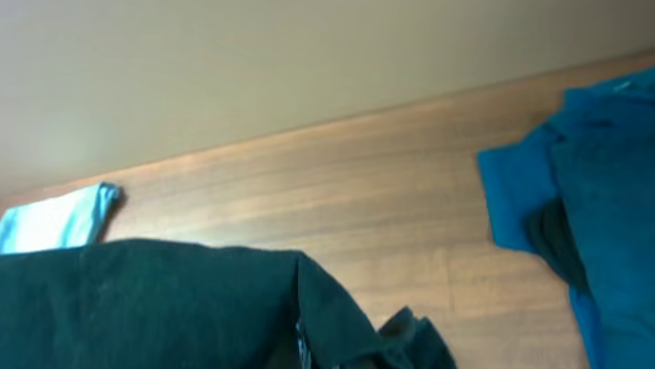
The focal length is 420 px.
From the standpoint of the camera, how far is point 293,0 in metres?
0.560

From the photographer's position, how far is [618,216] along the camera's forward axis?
52.8 cm

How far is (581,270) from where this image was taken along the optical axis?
0.520m

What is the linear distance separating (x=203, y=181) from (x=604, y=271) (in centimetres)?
65.5

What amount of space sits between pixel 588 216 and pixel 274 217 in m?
0.464

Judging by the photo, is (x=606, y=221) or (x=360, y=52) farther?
(x=360, y=52)

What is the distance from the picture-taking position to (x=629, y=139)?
57.9 cm

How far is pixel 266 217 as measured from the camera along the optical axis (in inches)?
28.07

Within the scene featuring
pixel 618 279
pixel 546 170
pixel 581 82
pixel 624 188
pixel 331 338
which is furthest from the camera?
pixel 581 82

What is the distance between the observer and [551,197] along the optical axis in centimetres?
58.4

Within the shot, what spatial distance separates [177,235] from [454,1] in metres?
0.588

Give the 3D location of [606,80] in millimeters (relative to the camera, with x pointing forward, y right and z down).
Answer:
(670, 454, -169)

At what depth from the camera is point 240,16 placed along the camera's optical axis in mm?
577

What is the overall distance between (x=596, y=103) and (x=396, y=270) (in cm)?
40.0

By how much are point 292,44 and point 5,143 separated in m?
0.596

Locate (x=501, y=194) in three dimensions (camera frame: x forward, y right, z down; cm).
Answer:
(61.0, 25.5, 1.5)

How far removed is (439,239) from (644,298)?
9.68 inches

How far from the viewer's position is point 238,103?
72.6 centimetres

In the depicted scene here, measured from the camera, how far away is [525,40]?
0.640 meters

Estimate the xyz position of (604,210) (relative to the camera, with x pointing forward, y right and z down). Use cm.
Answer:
(53.9, 36.1, 3.3)

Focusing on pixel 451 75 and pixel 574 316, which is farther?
pixel 451 75

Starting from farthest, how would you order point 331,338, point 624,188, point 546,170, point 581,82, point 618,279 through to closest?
point 581,82, point 546,170, point 624,188, point 618,279, point 331,338

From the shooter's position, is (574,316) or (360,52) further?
(360,52)
